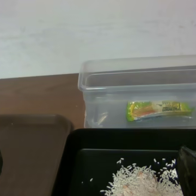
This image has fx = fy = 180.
If we only count the gripper's forward direction, how far is the green-and-orange wrapper seen at (159, 109) from the fingertips (m)? Answer: ~0.232 m
Sideways move to line up with the green-and-orange wrapper seen at (159, 109), please. Report lengths in m. Answer: 0.140 m to the right
